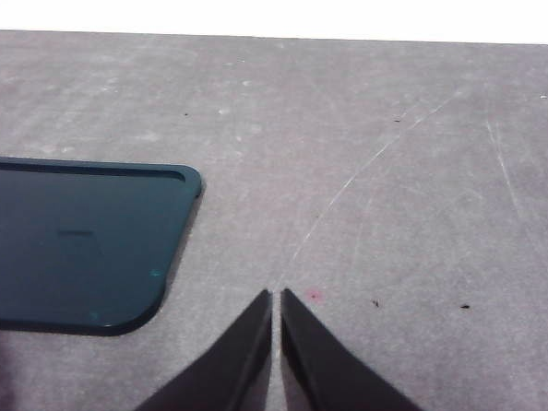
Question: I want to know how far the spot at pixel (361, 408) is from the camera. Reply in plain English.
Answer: The distance between the lens and the spot at pixel (361, 408) is 6.7 cm.

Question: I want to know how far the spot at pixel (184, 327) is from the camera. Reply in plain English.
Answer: The distance between the lens and the spot at pixel (184, 327) is 23.5 cm.

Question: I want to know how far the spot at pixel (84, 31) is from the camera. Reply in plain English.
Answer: The distance between the lens and the spot at pixel (84, 31) is 66.7 cm.

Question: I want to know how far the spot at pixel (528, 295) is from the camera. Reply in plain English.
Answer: The distance between the lens and the spot at pixel (528, 295) is 25.7 cm.

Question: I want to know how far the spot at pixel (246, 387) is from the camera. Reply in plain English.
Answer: The distance between the lens and the spot at pixel (246, 387) is 7.3 cm.

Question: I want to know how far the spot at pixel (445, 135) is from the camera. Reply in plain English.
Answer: The distance between the lens and the spot at pixel (445, 135) is 41.6 cm.

